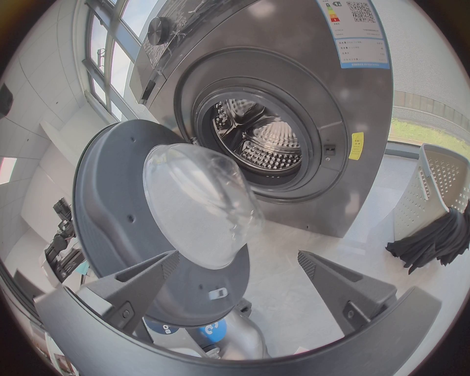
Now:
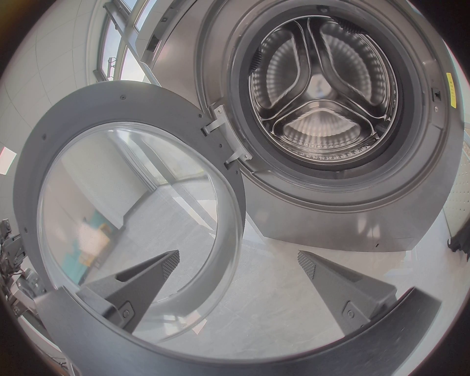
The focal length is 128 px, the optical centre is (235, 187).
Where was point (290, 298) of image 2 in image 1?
[249, 250]
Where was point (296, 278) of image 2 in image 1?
[254, 238]
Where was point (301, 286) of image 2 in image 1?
[256, 243]
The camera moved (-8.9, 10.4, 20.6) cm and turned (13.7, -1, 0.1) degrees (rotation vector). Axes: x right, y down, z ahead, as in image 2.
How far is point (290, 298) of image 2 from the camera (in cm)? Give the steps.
Same point in image 1: (249, 250)
Lens distortion: too large to triangulate
Depth by eye ≈ 29.4 cm
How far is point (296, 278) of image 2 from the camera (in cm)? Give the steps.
Same point in image 1: (254, 238)
Lens distortion: too large to triangulate
Depth by eye ≈ 33.6 cm
